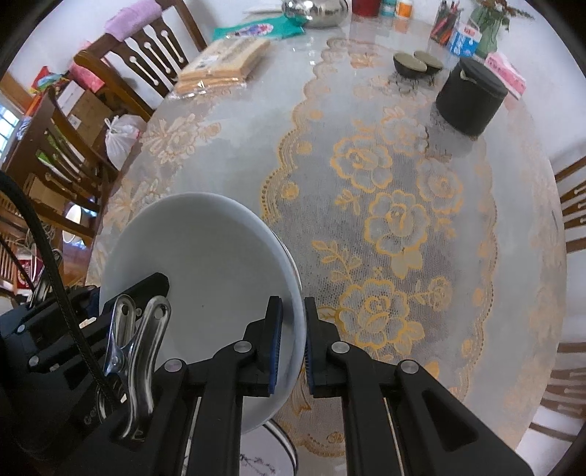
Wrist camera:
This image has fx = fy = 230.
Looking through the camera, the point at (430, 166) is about 23.1 centimetres away.
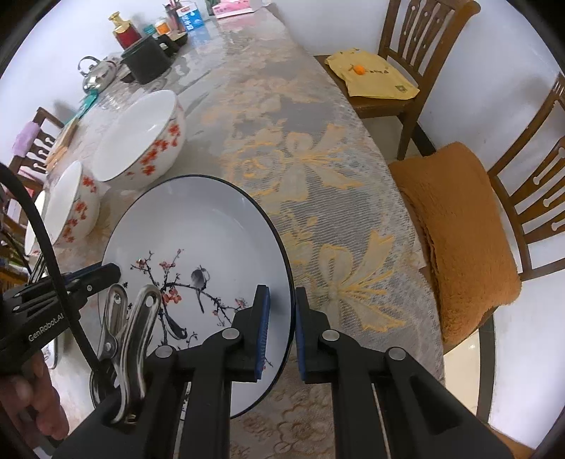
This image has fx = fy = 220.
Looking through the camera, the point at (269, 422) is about 13.2 centimetres away.
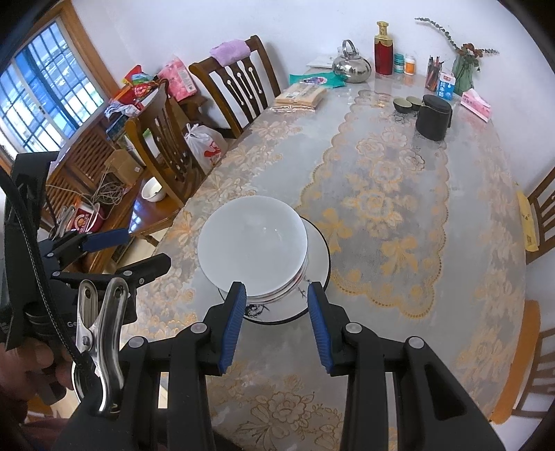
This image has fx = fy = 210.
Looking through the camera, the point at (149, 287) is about 39.9 centimetres away.
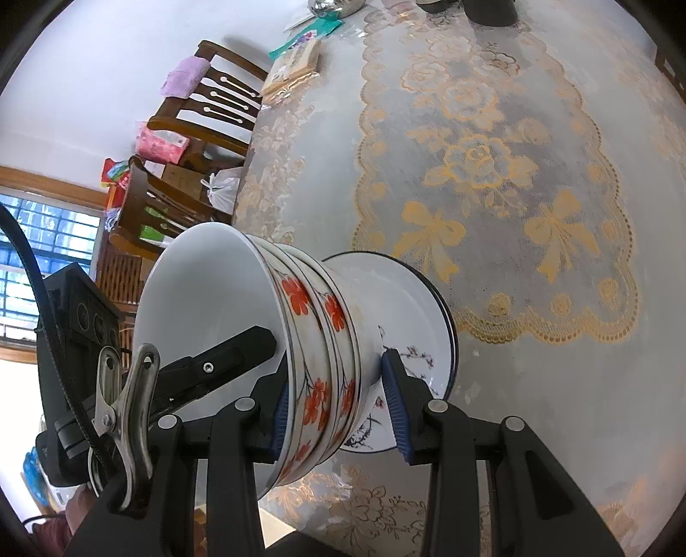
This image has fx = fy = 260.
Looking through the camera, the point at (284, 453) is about 6.6 centimetres away.
